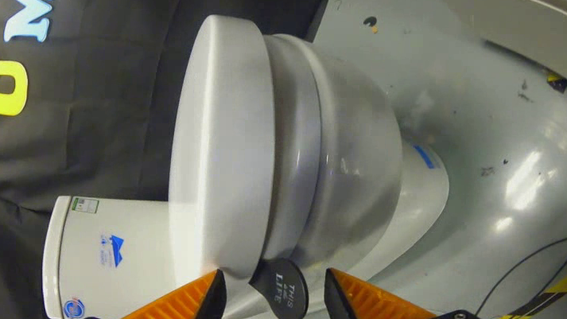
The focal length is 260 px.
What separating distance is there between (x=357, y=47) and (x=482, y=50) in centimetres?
42.8

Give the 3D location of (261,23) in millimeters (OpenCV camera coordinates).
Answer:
(-80, -584, 850)

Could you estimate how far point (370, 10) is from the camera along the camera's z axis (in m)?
0.697

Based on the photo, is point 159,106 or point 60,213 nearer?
point 60,213

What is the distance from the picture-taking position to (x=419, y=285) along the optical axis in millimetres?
434

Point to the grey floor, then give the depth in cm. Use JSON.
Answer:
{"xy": [477, 131], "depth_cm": 40.9}

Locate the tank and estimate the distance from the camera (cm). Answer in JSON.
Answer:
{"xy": [103, 258], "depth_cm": 35.0}

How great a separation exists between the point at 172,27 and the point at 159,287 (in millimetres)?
908

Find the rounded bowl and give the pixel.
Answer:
(354,164)

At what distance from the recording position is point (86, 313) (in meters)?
0.252

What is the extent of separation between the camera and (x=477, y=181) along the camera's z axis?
397 millimetres

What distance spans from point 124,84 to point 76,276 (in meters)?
0.809

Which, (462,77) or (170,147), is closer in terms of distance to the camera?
(462,77)

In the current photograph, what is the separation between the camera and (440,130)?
0.482 meters

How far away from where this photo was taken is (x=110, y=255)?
36.3 centimetres

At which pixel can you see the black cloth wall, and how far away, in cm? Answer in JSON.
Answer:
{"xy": [103, 75], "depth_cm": 77.1}

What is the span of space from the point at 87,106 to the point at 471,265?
1317mm

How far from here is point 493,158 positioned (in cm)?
37.4

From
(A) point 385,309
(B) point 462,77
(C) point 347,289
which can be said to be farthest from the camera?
(B) point 462,77

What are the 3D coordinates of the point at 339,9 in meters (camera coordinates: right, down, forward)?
(0.220, -0.672, 0.846)

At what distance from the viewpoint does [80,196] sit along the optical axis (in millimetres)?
961
